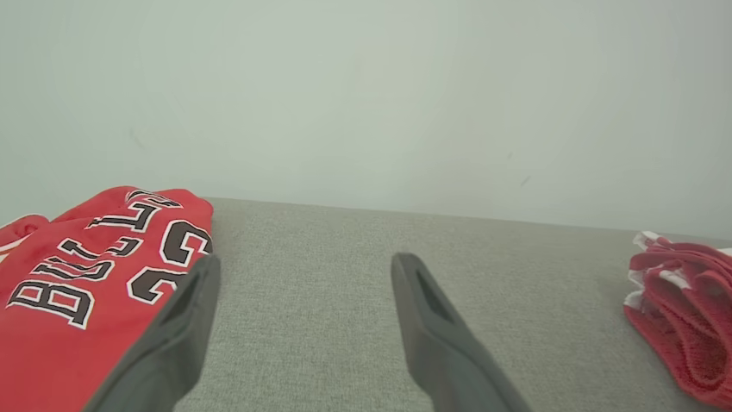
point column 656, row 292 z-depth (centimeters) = 29.3
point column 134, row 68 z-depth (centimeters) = 53.2
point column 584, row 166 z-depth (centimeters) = 63.7
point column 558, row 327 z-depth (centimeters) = 30.2
